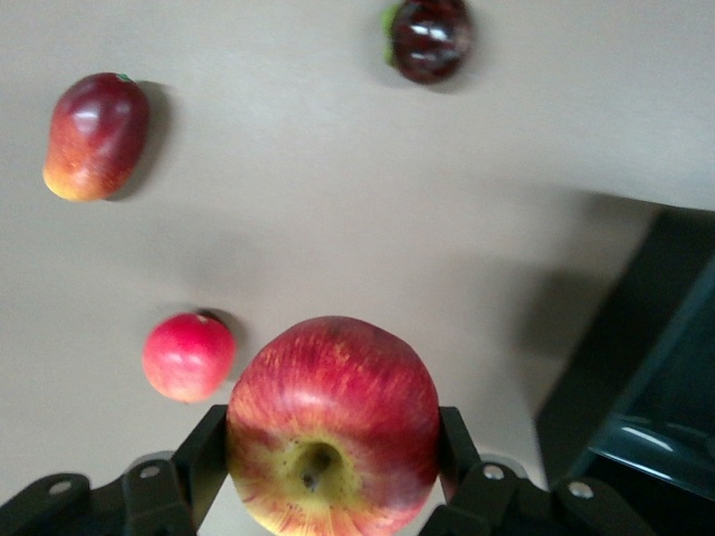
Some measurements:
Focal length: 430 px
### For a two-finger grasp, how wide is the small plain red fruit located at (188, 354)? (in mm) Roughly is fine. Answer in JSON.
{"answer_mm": 75}

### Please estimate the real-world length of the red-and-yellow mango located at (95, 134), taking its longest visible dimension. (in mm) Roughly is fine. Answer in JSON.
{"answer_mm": 104}

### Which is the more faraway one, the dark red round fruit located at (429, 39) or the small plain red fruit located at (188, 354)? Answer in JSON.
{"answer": "small plain red fruit"}

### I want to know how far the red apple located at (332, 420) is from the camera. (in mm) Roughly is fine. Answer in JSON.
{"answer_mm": 123}

